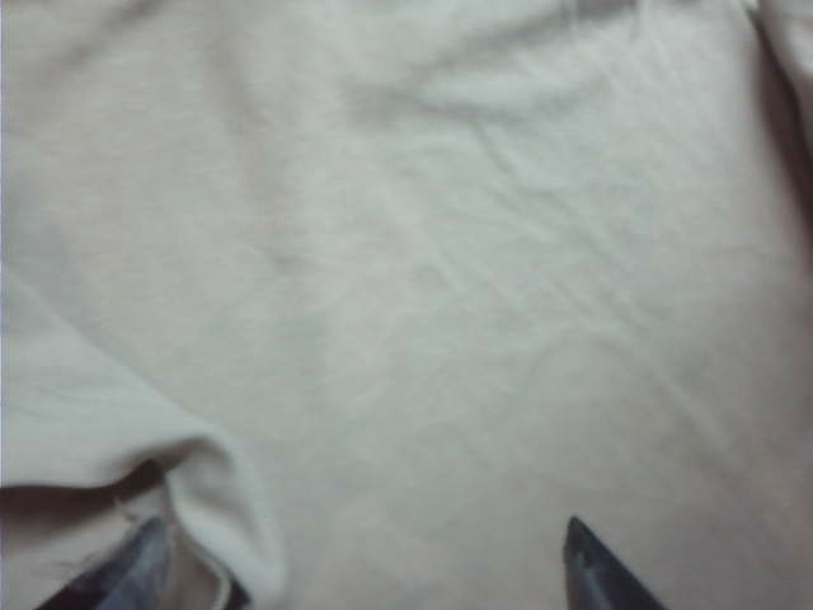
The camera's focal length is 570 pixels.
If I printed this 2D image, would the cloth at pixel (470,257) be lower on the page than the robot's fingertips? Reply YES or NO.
NO.
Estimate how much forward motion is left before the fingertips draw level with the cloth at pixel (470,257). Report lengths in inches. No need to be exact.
5
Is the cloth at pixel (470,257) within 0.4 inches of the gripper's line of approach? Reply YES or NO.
NO.
